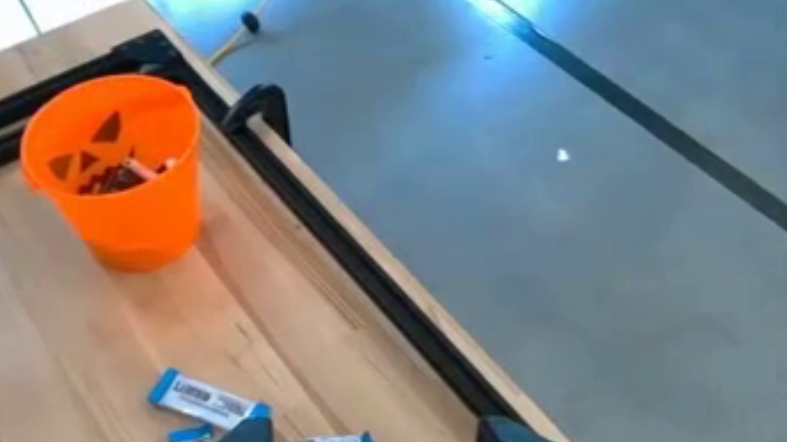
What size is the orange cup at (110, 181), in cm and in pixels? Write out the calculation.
Real size ≈ 16.8 cm
Edges: (110, 76), (110, 265)
Size in the image = 265 - 76 = 189 px
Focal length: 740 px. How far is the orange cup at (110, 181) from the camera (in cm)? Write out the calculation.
Depth = focal length · real size / size in the image = 740 · 16.8 / 189 = 65.8 cm
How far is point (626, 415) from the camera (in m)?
1.52
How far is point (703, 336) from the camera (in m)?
1.61
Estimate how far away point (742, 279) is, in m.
1.69
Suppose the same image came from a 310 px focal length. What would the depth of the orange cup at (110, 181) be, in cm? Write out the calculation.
Depth = focal length · real size / size in the image = 310 · 16.8 / 189 = 27.6 cm
